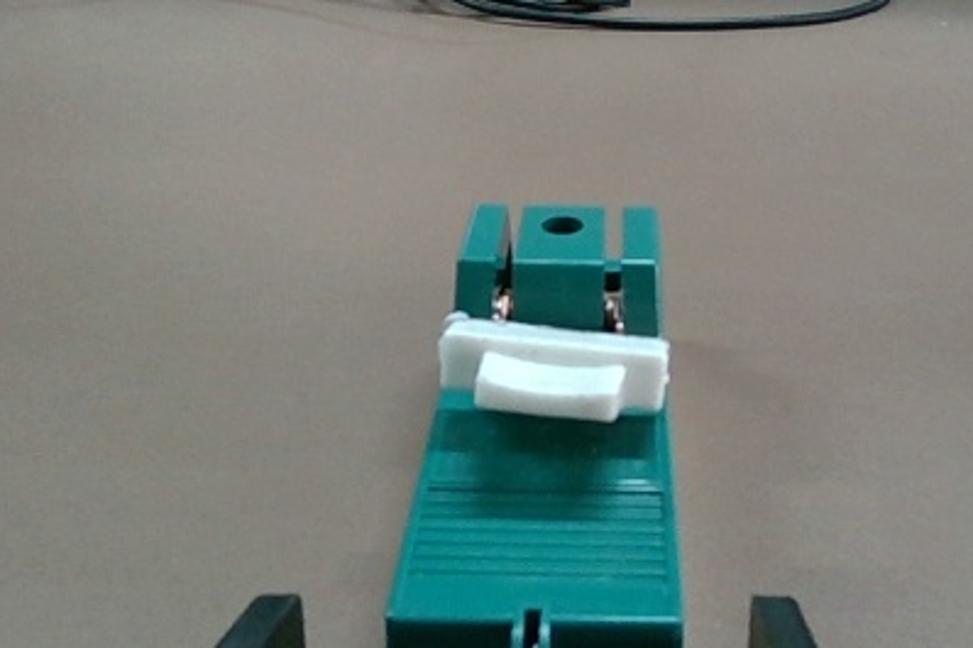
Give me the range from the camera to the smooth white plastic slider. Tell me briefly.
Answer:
Estimated at 15.4cm.
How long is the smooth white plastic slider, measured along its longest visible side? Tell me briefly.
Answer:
Around 3.8cm long.
